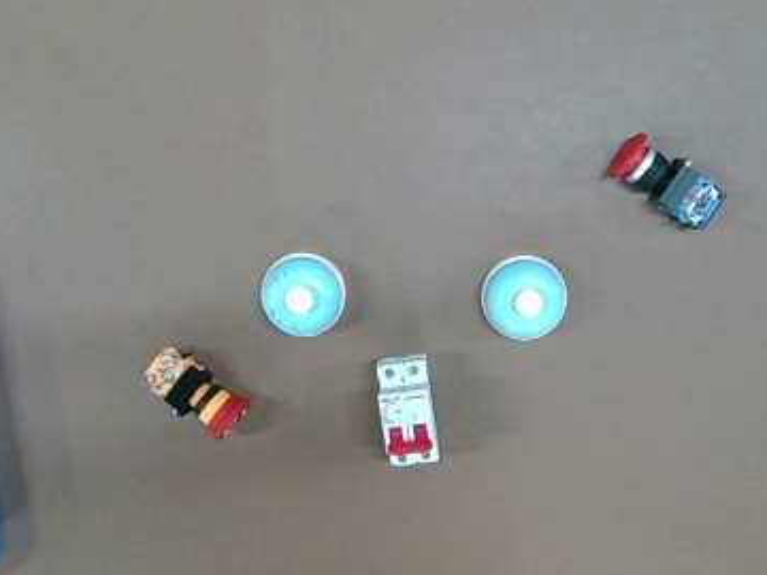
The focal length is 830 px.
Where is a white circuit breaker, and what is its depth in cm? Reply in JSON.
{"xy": [405, 378], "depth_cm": 59.6}
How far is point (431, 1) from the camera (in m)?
0.60
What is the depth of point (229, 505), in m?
0.66
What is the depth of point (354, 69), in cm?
61.4
